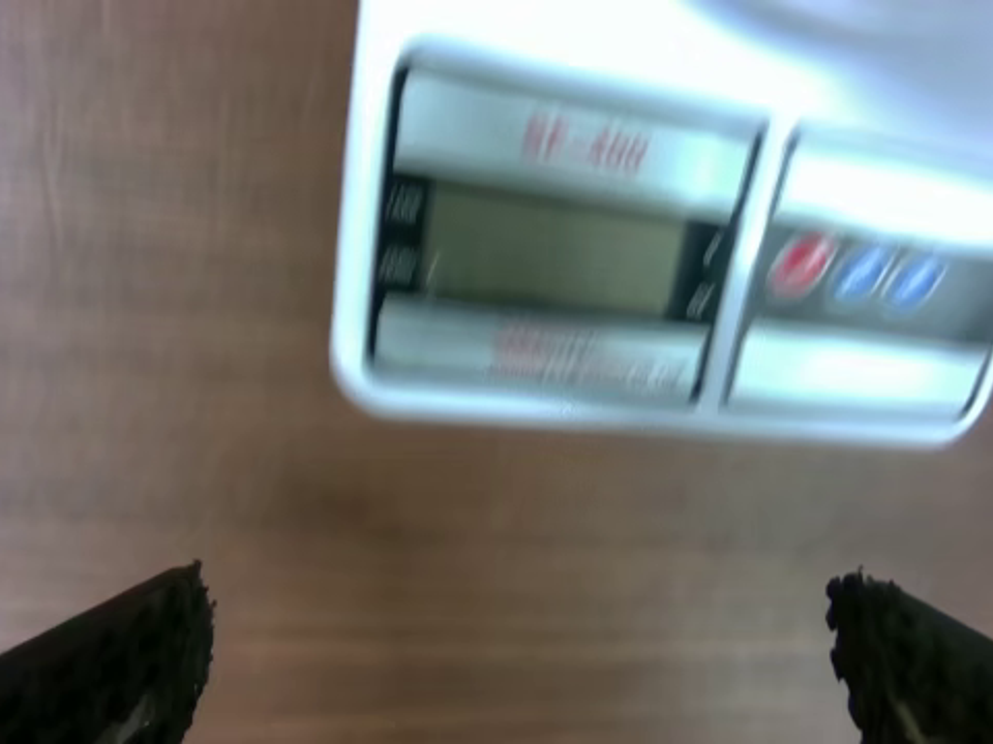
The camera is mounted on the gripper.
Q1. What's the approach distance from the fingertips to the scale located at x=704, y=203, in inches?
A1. 2.2 in forward.

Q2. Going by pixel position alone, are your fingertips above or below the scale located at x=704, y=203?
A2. In the picture, the fingertips are below the scale located at x=704, y=203.

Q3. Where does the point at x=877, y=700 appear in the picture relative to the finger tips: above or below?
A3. The point at x=877, y=700 appears below the finger tips in the picture.

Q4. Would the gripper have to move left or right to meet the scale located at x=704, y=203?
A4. Right, judging by the image.

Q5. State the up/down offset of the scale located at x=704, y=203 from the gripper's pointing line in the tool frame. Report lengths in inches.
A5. Nudge it 1.8 in up.

